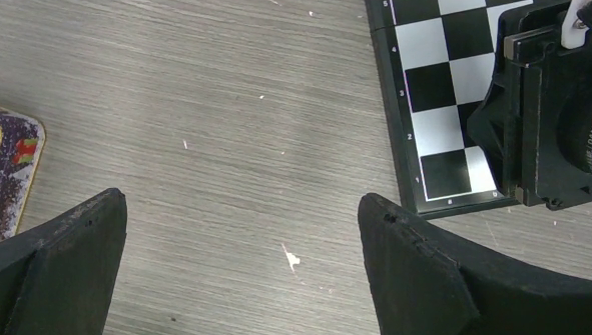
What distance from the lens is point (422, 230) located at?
0.110 m

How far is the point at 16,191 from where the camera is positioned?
12.15 inches

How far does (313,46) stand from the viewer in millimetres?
327

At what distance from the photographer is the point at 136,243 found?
0.334 metres

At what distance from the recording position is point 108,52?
32.1cm

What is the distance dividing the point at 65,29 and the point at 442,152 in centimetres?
30.0

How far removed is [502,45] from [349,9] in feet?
0.453

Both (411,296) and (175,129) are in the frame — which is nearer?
(411,296)

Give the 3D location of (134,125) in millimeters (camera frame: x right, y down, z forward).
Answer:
(-126, -33, 326)

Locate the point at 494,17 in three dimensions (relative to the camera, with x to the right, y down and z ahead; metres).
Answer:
(0.138, -0.106, 0.314)

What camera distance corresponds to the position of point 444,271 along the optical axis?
0.295ft

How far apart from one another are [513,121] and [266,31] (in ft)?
0.597

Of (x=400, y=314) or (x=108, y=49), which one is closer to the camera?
(x=400, y=314)

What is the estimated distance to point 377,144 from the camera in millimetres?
335

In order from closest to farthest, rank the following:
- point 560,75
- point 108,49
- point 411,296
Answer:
point 411,296 < point 560,75 < point 108,49

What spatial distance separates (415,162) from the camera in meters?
0.321

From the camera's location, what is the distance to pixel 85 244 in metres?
0.107

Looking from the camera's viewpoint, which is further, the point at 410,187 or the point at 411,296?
the point at 410,187

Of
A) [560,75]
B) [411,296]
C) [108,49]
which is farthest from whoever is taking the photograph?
[108,49]

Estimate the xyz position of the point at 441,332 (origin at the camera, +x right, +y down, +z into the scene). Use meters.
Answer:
(0.029, 0.033, 0.092)

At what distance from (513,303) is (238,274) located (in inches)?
11.35

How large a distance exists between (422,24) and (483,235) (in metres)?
0.163

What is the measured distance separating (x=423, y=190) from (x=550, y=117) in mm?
128
